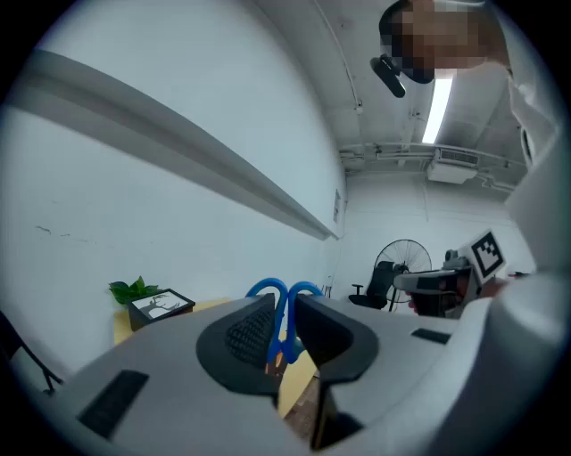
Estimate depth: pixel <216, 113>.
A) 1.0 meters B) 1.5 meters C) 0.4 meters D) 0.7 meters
C

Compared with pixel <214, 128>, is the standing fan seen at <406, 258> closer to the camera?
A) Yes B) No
B

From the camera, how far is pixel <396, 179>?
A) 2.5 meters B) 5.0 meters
A

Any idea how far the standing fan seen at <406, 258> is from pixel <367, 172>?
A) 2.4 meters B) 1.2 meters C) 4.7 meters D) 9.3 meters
A

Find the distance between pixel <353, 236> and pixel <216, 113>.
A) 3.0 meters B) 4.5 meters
A

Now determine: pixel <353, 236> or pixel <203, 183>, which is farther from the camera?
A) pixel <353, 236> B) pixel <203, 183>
A

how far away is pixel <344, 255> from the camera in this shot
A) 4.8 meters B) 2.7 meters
B

